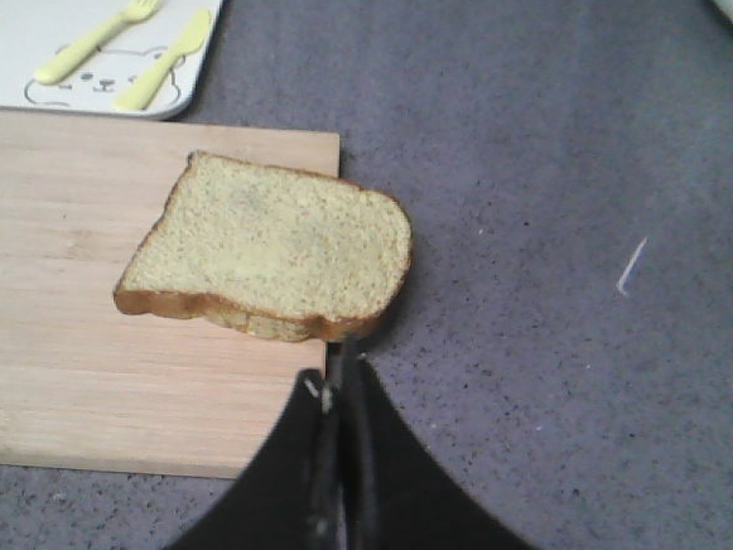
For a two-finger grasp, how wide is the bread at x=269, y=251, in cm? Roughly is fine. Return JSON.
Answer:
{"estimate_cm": 14}
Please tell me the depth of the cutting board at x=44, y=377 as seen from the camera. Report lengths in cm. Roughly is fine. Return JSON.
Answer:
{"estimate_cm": 30}
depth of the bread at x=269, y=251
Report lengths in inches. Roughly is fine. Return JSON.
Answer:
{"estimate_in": 13}
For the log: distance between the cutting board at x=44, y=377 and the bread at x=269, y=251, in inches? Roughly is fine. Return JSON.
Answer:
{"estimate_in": 5}
